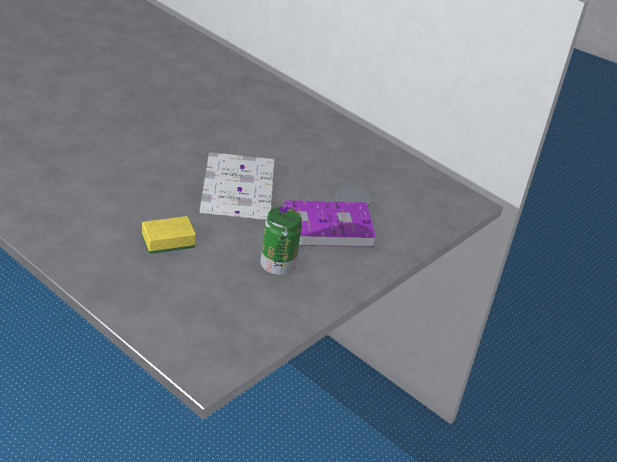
What is the length of the sponge at <168, 235> at its widest or tallest, whichever is longer? A rough figure will do.
11 cm
Looking at the jar at <281, 240>, how wide is it? A rough figure will do.
7 cm
How long is the jar at <281, 240> please? A rough figure will do.
14 cm
